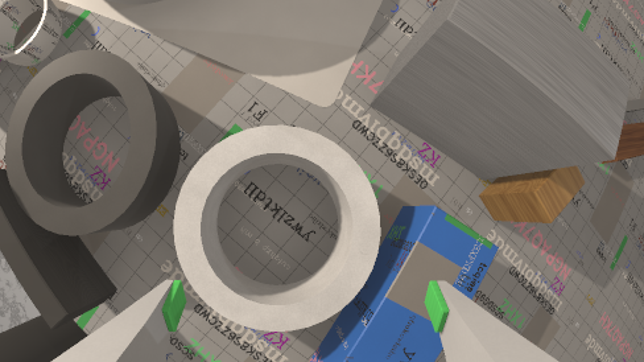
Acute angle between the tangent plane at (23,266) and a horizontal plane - 1 deg
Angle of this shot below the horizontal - 83 deg
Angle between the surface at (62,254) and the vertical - 0 deg
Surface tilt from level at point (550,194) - 0 deg
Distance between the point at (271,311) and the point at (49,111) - 18 cm
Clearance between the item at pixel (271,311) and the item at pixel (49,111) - 2 cm
